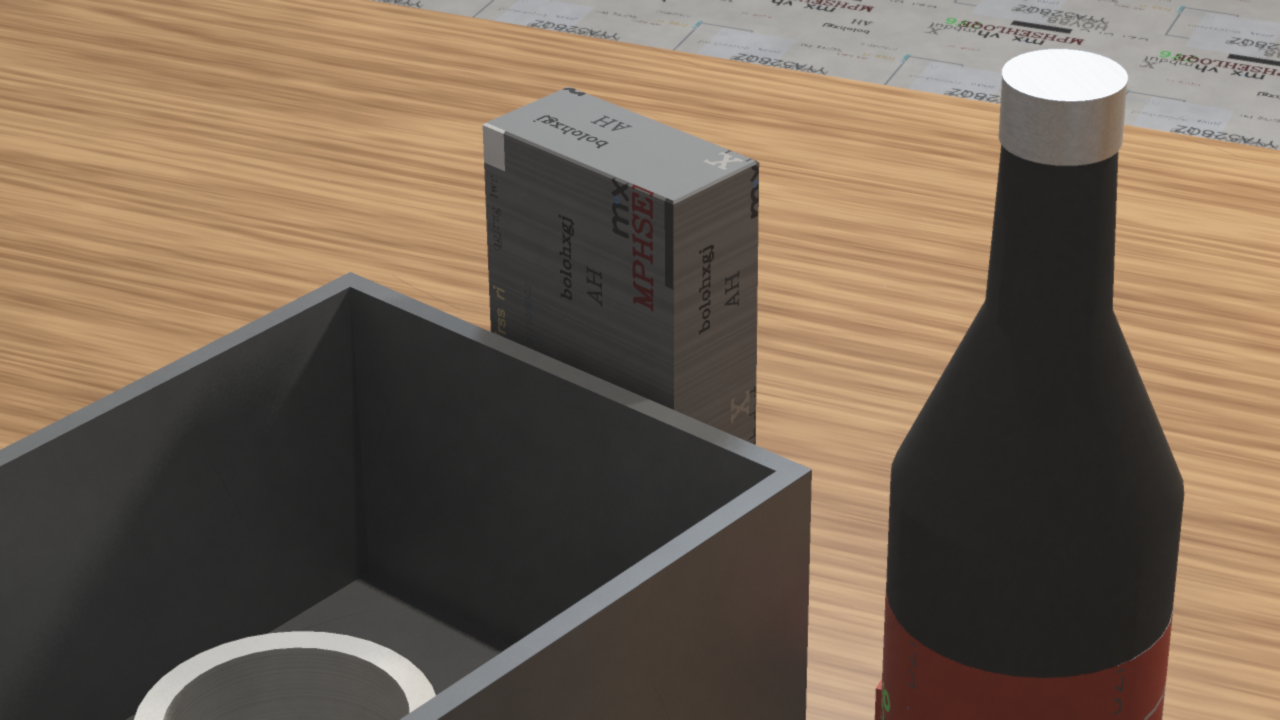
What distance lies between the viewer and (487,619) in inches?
39.98

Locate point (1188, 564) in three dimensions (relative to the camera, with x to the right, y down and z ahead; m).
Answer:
(0.199, 0.074, 1.056)

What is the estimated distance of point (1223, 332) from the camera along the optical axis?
47.41 inches

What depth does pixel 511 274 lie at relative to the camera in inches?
38.01

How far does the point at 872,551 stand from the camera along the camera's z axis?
1.066 m

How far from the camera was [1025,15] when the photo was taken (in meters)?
3.586

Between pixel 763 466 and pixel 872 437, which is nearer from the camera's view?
pixel 763 466

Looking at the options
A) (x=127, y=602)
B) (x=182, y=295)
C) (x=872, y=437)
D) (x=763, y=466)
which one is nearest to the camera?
(x=763, y=466)

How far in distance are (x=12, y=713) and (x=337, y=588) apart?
145 mm

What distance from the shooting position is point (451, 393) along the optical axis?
3.213 feet

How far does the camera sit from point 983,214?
1.299m

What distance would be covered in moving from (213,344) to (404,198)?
1.201ft

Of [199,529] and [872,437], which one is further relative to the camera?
[872,437]

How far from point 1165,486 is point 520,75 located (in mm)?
738

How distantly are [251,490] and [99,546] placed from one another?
2.60 inches

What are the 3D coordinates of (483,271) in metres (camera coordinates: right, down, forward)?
(-0.067, -0.038, 1.256)

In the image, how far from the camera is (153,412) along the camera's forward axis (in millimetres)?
939
